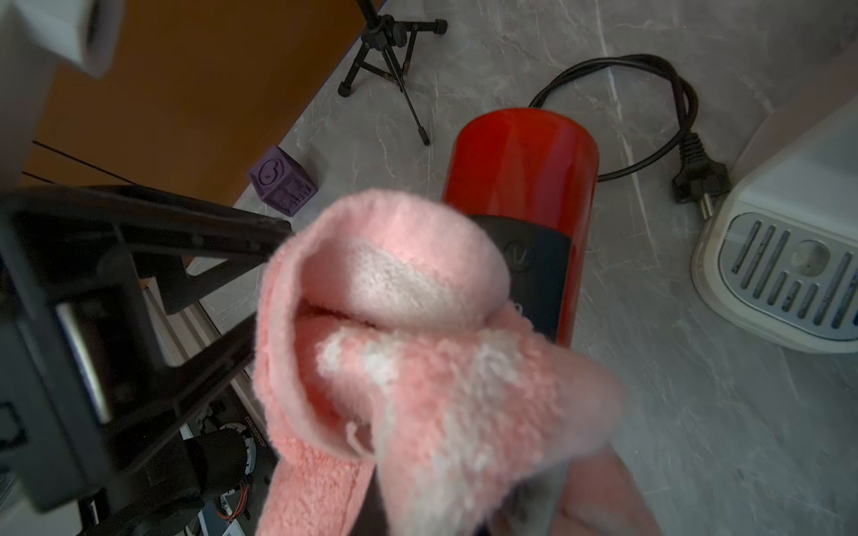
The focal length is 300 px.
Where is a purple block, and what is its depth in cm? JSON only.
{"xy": [281, 181], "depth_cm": 38.3}
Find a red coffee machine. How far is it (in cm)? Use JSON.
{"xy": [525, 155], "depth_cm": 14.1}
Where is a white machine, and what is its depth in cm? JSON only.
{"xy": [775, 255], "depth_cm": 24.2}
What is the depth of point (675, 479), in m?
0.243
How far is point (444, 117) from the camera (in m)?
0.395
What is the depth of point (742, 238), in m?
0.248
